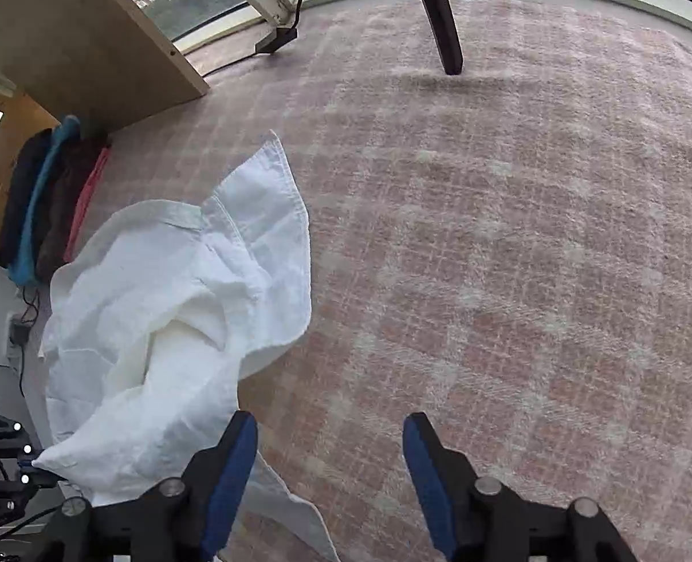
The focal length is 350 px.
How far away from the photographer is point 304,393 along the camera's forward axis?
0.207 meters

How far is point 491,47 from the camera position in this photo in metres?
0.219

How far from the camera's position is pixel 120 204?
0.364 m

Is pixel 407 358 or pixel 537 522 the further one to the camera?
pixel 407 358

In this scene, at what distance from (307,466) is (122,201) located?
0.369m

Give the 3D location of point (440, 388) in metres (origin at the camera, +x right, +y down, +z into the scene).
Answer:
(0.051, 0.056, 0.178)

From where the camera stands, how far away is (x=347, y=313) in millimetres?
210

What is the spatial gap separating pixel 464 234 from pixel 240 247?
0.155 meters

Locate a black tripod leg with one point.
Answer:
[437, 8]

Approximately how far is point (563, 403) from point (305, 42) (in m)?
0.374

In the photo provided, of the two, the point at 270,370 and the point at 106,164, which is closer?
the point at 270,370

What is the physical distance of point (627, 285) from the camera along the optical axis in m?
0.150

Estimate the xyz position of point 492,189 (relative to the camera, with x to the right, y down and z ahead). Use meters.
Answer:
(0.087, -0.056, 0.194)

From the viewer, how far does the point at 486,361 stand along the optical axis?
17.3 cm

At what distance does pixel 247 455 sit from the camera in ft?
0.317

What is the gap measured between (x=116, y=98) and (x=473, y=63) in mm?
472

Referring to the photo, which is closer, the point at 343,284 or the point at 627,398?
the point at 627,398

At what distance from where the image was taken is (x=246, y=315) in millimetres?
225
